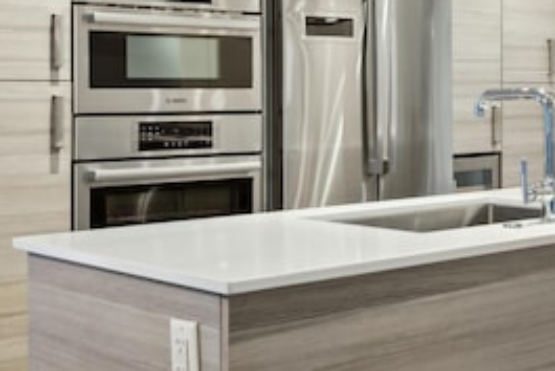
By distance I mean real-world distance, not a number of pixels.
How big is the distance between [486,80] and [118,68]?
1.85m

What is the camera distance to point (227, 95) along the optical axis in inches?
157

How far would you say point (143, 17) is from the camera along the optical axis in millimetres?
3730

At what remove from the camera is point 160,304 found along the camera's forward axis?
1927mm

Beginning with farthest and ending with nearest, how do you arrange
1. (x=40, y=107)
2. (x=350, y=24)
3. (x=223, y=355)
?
(x=350, y=24)
(x=40, y=107)
(x=223, y=355)

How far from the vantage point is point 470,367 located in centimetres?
211

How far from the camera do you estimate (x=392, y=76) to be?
445 cm

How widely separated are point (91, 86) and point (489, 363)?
193 cm

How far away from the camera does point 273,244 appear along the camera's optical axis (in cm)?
217

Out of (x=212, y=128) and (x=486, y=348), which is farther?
(x=212, y=128)

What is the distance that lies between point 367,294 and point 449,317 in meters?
0.21

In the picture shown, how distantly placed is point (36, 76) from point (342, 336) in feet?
6.35

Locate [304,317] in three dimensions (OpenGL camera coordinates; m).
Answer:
(0.05, -0.22, -1.86)

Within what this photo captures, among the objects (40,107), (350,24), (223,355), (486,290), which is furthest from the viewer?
(350,24)

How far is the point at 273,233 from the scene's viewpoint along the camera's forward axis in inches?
91.7

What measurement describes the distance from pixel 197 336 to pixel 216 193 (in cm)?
219

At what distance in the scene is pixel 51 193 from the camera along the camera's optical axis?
11.8ft

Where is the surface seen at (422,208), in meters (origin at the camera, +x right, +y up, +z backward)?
(0.37, -0.06, -2.81)

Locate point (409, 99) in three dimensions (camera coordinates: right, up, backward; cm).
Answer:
(54, 35, -452)

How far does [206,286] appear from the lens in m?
1.79

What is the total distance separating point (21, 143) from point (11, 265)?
0.37 meters

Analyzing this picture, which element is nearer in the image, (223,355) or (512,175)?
(223,355)
